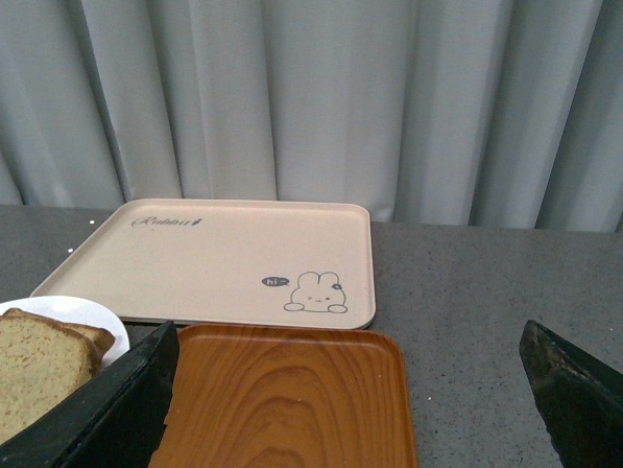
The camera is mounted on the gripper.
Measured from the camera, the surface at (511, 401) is 13.9 inches away.
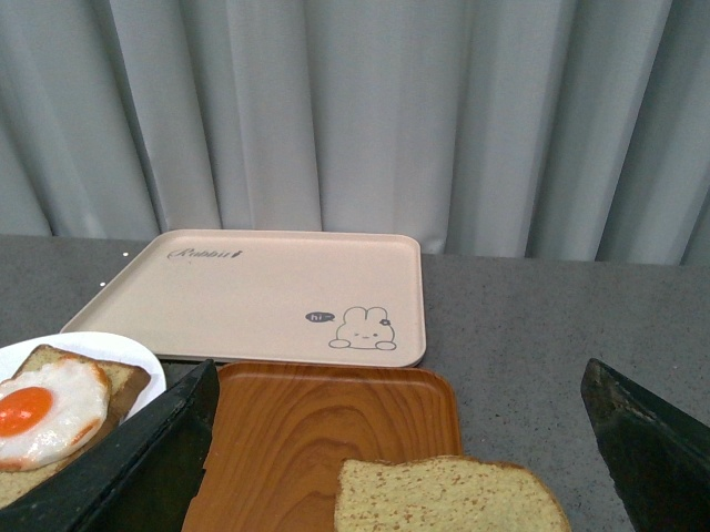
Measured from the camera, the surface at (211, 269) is 22.8 inches away.
